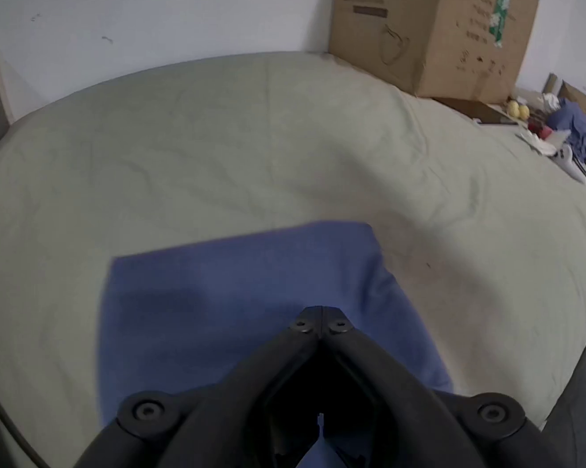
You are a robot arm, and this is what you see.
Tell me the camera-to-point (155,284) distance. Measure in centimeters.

18.1 cm

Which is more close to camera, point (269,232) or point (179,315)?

point (179,315)

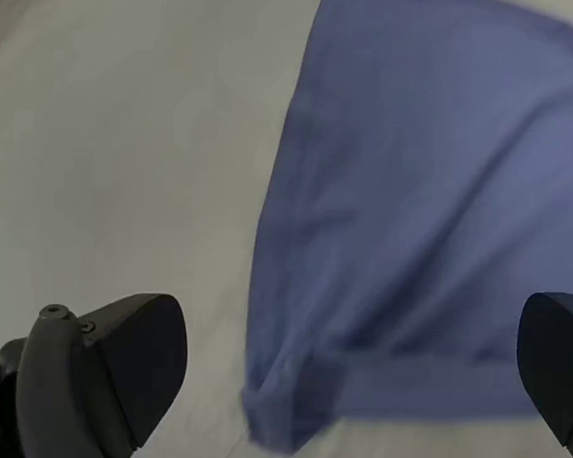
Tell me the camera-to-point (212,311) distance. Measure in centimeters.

20.2 cm

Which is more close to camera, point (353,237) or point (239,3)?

point (353,237)

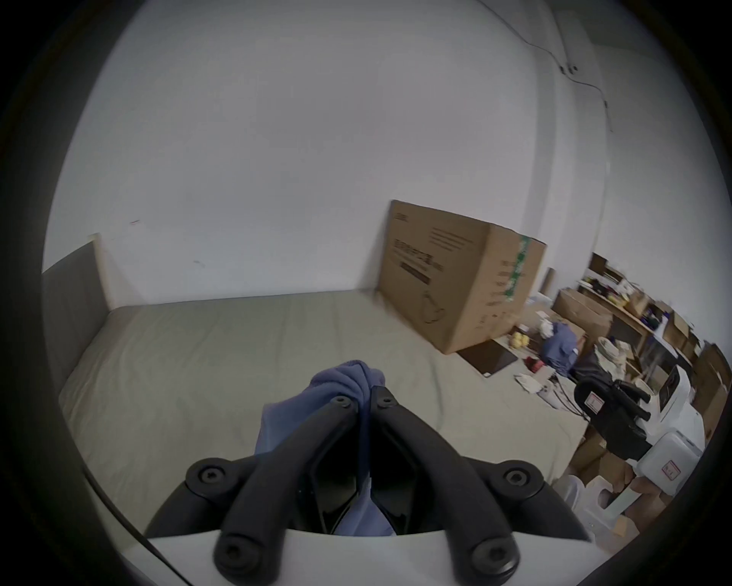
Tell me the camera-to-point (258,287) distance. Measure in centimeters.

95.3 cm

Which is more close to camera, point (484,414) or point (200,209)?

point (484,414)

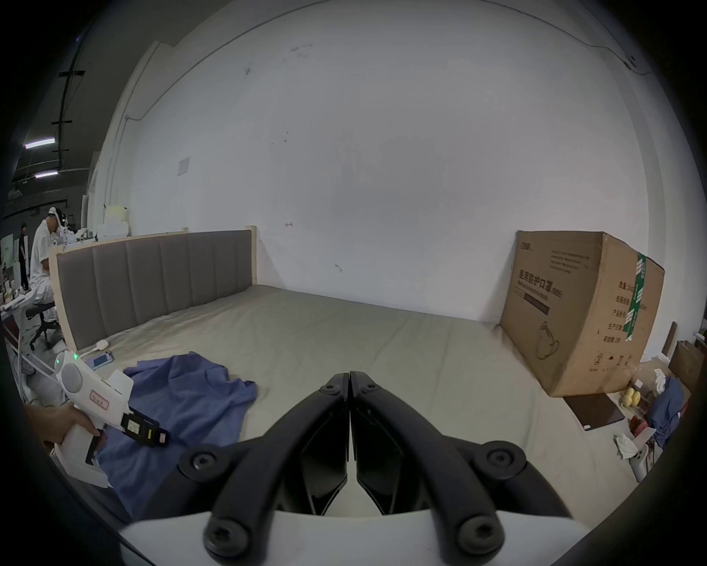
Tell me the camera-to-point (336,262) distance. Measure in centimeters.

114.8 cm

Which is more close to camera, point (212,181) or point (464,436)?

point (464,436)

